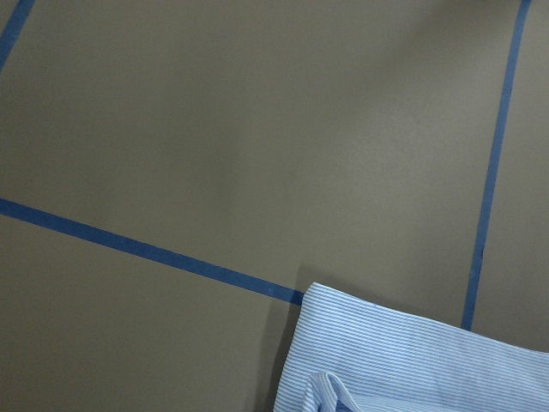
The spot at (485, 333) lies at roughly 13 in from the camera.
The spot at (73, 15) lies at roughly 11 in from the camera.
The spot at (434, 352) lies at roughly 12 in from the camera.
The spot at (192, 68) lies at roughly 12 in from the camera.
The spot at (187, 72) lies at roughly 12 in from the camera.
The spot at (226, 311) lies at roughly 11 in from the camera.
